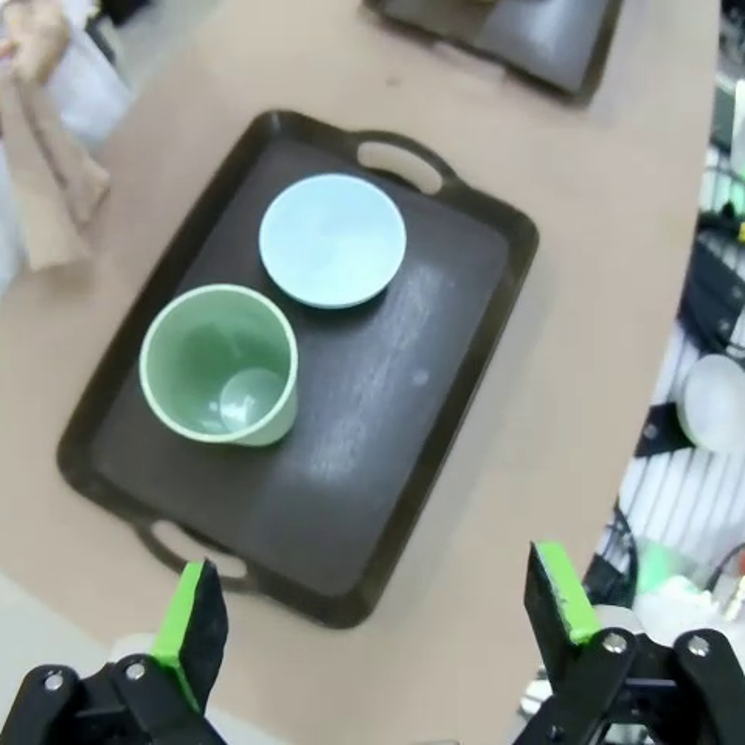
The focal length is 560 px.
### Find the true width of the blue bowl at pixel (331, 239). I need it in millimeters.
114 millimeters

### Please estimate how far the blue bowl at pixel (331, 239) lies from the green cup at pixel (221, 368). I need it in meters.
0.132 meters

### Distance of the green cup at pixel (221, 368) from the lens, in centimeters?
42.4 centimeters

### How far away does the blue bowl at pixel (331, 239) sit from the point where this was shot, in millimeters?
433 millimeters

